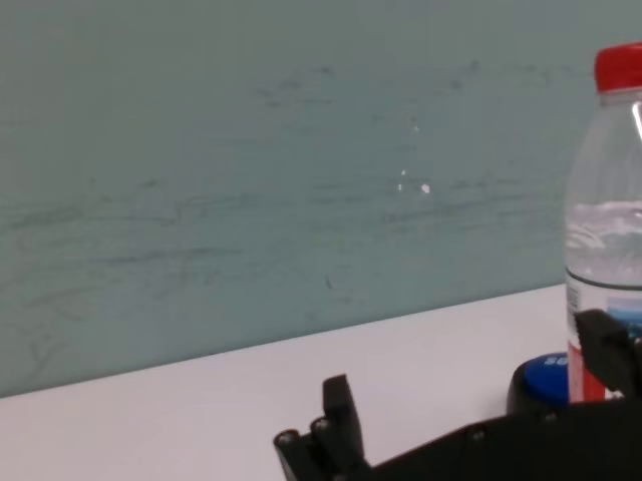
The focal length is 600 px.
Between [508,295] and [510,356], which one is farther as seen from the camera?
[508,295]

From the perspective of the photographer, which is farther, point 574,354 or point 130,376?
point 130,376

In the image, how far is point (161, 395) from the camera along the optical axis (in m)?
0.489

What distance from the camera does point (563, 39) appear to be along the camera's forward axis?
0.583 m

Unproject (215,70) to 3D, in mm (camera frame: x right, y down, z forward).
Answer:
(-94, -150, 503)

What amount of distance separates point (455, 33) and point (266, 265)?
27.3 centimetres

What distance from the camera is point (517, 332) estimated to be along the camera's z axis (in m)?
0.536

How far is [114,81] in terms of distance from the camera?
483 mm

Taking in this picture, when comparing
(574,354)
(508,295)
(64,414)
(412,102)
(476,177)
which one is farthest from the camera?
(508,295)

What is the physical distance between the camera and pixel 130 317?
1.742 ft

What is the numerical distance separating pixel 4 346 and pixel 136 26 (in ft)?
0.932

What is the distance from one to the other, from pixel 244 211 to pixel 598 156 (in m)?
0.332

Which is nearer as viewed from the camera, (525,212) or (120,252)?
(120,252)

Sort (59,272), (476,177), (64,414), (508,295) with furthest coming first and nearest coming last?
(508,295), (476,177), (59,272), (64,414)

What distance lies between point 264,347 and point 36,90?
0.285m

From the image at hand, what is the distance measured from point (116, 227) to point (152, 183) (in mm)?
48

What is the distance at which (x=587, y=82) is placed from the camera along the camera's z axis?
602mm

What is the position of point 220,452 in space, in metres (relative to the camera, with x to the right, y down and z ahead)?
(-0.071, 0.132, 0.399)

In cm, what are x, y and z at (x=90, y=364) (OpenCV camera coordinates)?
(-20.8, 9.9, 53.1)

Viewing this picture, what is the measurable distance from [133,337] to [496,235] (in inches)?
14.29

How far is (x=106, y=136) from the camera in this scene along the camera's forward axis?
0.492 m

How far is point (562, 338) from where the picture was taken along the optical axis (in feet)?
1.691

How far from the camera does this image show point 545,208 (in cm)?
62.3
